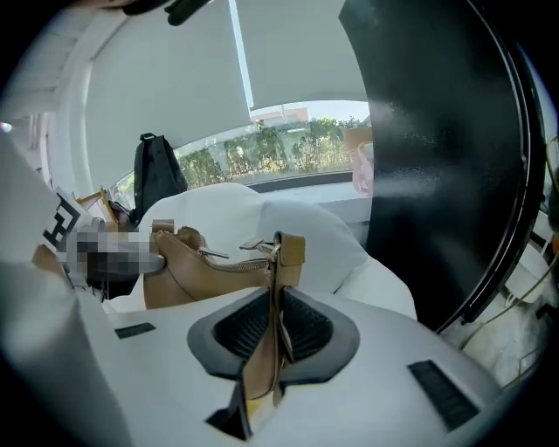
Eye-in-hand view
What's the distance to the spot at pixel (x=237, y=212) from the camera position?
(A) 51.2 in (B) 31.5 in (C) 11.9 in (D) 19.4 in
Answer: C
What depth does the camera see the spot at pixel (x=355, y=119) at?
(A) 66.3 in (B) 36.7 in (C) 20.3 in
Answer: C
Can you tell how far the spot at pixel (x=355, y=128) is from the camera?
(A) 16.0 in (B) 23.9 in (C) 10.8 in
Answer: A
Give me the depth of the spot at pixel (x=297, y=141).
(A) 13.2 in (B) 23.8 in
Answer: B
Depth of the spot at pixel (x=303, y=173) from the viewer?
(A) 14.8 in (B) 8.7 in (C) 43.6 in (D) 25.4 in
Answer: D
